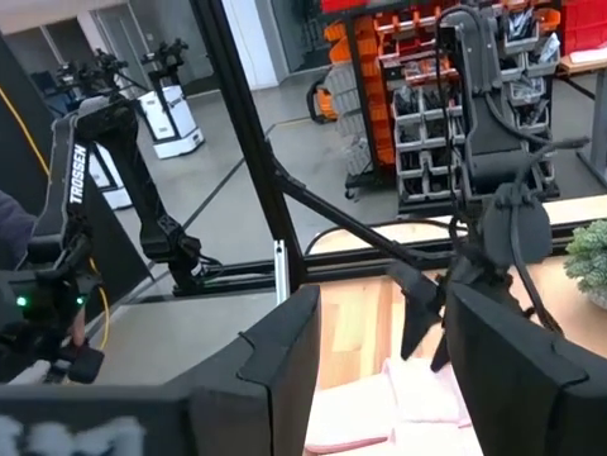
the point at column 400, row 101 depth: 2.25 metres.
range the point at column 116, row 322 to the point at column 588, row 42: 2.94 metres.
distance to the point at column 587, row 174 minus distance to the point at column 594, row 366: 2.32 metres.
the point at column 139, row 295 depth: 2.55 metres.
